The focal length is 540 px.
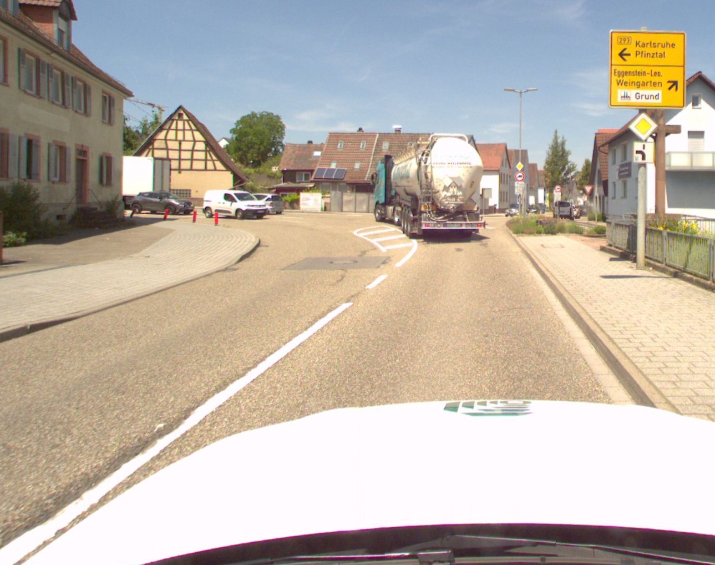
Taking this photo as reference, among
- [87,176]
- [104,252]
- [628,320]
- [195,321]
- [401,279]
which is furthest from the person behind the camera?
[87,176]

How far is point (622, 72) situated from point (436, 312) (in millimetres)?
6124

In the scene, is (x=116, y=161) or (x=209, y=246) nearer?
(x=209, y=246)

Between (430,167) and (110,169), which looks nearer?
(430,167)

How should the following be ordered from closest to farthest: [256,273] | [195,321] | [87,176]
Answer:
[195,321]
[256,273]
[87,176]

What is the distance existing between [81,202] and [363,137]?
33864 mm

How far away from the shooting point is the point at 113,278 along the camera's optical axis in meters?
11.9

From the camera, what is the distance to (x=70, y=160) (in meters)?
26.3

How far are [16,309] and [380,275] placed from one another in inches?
226

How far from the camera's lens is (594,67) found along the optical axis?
30.7ft

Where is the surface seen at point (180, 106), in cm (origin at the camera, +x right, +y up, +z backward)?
(-1467, 1505, -4914)

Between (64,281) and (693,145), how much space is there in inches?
1142

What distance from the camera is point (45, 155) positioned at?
23979mm

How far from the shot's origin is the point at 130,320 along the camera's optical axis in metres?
8.10

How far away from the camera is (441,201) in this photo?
1830 centimetres

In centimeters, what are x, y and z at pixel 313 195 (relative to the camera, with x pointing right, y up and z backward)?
(-352, 763, -4878)

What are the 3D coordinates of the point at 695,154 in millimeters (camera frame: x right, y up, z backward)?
(18548, 6685, -25820)

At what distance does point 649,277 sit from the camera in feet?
28.8

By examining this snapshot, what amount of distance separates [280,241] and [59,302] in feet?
40.5

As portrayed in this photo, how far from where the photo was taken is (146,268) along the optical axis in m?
13.7

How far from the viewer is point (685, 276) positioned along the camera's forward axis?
793 centimetres

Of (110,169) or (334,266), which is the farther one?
(110,169)

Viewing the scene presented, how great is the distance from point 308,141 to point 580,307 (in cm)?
5780
